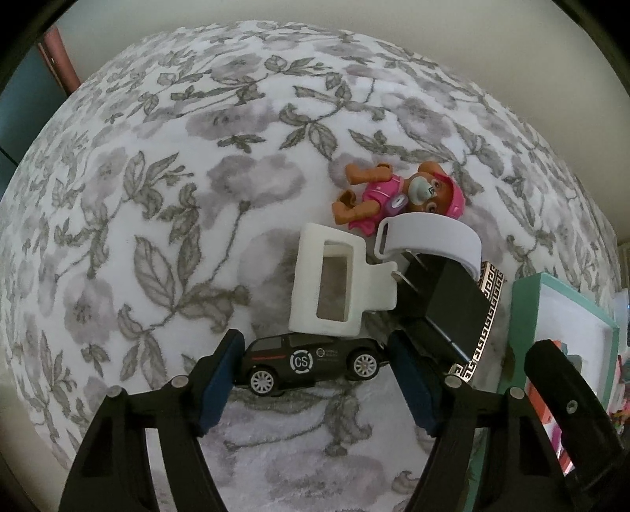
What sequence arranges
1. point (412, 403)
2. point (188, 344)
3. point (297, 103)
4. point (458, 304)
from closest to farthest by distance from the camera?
1. point (412, 403)
2. point (458, 304)
3. point (188, 344)
4. point (297, 103)

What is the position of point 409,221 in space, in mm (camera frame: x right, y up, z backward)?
(44, 23, -105)

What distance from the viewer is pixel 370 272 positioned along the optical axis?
0.115 meters

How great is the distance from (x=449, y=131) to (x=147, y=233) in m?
0.266

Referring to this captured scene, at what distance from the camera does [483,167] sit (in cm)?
16.7

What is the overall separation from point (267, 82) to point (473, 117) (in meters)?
0.228

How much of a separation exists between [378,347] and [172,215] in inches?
5.90

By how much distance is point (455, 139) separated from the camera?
171mm

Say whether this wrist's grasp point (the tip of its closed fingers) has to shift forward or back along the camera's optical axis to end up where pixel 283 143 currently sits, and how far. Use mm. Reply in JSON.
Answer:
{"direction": "forward", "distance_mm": 29}

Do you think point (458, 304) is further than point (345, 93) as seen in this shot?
No

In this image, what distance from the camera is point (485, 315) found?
0.358ft

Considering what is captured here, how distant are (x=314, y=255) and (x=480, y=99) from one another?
0.333 m

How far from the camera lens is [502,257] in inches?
5.79

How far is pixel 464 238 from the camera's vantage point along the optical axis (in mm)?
96

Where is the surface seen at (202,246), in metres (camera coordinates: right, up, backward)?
(-0.069, 0.015, -0.137)

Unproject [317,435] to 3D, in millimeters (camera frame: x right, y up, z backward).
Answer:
(2, -93, -114)

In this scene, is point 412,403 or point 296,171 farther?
point 296,171

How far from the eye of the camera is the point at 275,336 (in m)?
0.107

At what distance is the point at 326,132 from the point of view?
16.4 centimetres

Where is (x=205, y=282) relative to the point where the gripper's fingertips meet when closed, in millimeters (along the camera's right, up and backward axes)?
(-63, 28, -2)

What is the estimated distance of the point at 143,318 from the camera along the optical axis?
0.124 meters

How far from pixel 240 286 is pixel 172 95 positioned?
0.233m

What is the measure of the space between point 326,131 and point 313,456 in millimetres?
221

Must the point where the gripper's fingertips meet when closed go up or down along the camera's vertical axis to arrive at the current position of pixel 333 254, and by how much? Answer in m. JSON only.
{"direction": "up", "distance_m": 0.043}

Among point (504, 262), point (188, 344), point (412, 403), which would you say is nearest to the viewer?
point (412, 403)

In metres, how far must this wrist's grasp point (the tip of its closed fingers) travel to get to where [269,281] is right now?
0.038

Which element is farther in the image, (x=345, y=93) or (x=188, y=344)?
(x=345, y=93)
